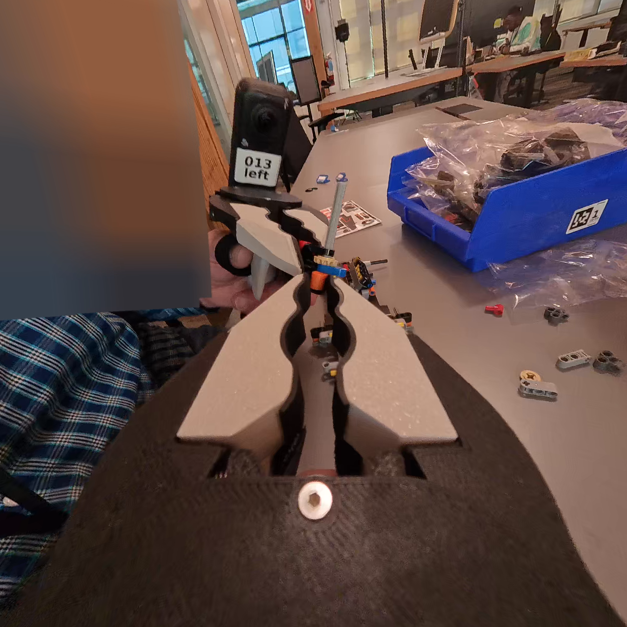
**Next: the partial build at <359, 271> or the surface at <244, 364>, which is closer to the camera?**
The surface at <244, 364>, it seems.

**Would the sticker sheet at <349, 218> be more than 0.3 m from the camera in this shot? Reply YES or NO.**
YES

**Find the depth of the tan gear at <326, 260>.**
I'd estimate 0.142 m.

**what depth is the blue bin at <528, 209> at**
I'd say 0.283 m.

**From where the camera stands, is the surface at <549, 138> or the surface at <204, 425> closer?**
That's the surface at <204, 425>.

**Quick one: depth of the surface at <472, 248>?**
Looks like 0.300 m.

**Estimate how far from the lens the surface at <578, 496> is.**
Its depth is about 0.164 m.

